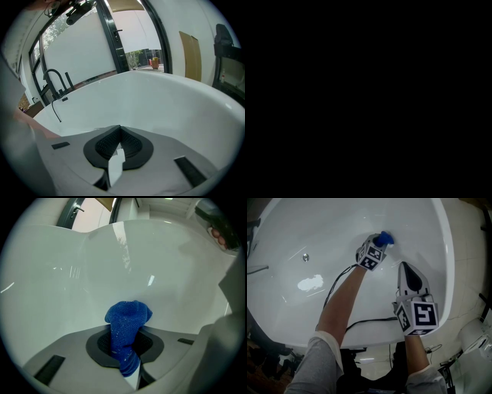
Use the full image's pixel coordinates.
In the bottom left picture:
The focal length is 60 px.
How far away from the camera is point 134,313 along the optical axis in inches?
3.38

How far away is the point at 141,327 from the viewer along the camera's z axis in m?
0.08

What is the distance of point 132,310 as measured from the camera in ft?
0.29

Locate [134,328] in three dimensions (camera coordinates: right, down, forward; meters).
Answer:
(0.017, 0.047, 0.074)

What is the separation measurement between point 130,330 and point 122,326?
0.01 meters

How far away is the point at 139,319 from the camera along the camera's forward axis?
0.08 m

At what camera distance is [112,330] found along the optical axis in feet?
0.24

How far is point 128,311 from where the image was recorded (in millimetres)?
87

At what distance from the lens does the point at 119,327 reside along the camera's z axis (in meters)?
0.07

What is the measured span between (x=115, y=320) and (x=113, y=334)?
0.78 inches

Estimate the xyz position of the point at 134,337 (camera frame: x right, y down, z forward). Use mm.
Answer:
(17, 62, 74)

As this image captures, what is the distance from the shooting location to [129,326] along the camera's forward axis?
73 mm

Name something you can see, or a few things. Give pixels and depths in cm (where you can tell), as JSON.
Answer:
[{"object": "blue cloth", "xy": [126, 326], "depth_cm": 7.2}, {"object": "white bathtub wall", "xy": [115, 271]}]
